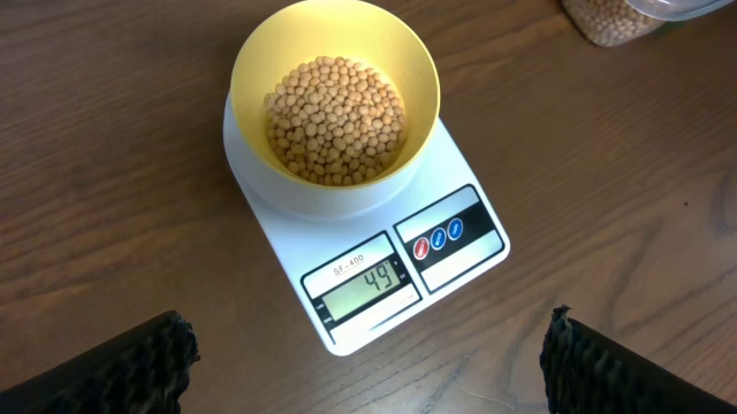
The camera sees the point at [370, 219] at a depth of 25.8 centimeters.
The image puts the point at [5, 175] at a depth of 26.3 centimeters.
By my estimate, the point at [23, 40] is 28.4 centimeters from the camera.
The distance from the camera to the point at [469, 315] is 27.4 centimeters.
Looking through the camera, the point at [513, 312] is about 27.8 centimeters away.
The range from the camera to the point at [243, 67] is 21.0 centimeters.
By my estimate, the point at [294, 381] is 25.4 centimeters from the camera.
